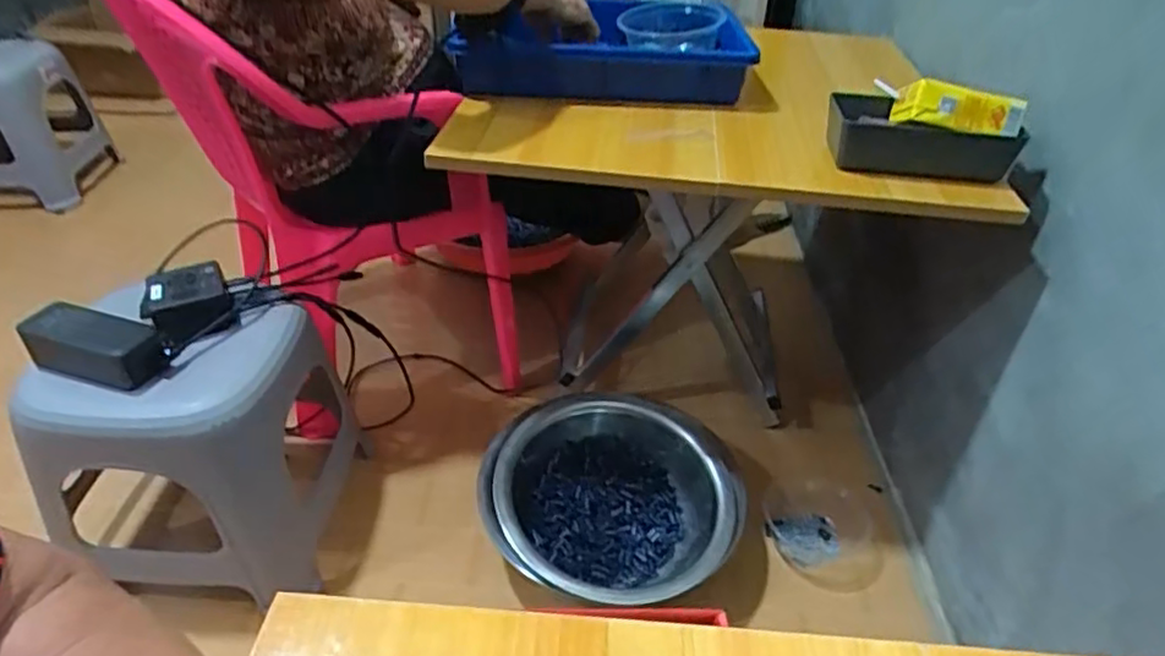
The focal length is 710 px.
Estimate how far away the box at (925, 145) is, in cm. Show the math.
Endpoints: (827, 127), (1026, 145)
True size ≈ 21.1 cm
Apparent size = sqrt((1026 - 827)^2 + (145 - 127)^2) = 200 px
Distance = focal length * true size / apparent size = 710 * 21.1 / 200 = 74.9 cm
